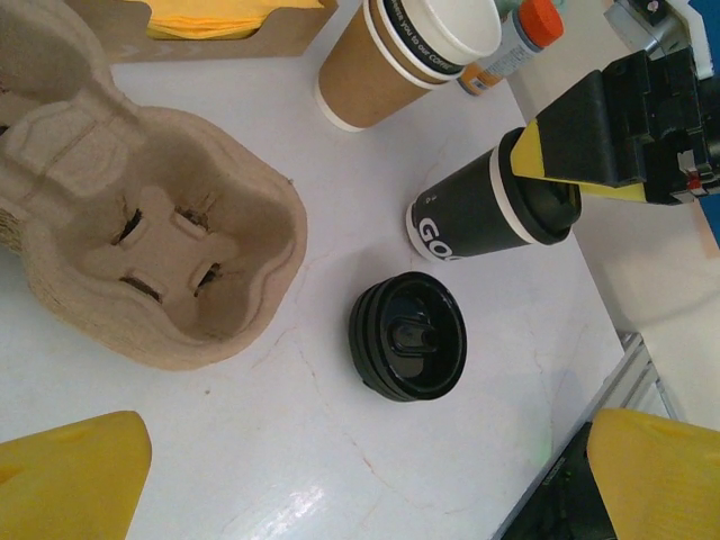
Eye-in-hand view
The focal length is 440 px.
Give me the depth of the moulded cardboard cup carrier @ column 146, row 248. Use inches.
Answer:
8.6
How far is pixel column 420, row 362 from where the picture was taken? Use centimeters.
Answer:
33.0
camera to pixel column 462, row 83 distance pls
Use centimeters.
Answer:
50.6
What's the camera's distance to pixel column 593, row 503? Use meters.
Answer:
0.377
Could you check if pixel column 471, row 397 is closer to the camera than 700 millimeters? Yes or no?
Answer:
Yes.
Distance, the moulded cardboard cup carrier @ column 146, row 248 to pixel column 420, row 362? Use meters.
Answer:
0.203
